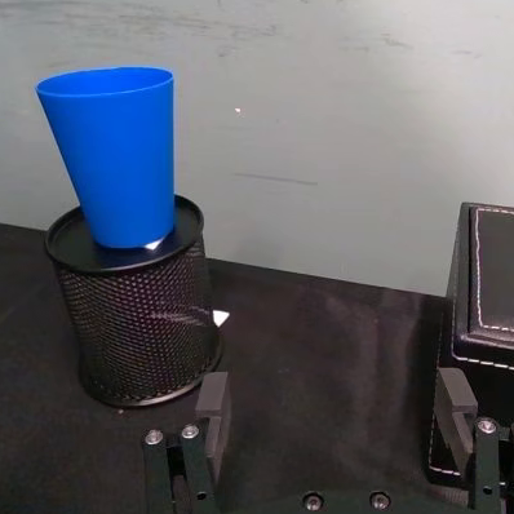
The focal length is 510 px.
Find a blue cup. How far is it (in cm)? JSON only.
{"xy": [109, 115], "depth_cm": 21.9}
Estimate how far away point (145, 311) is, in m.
0.26
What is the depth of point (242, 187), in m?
0.71
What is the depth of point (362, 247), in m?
0.70
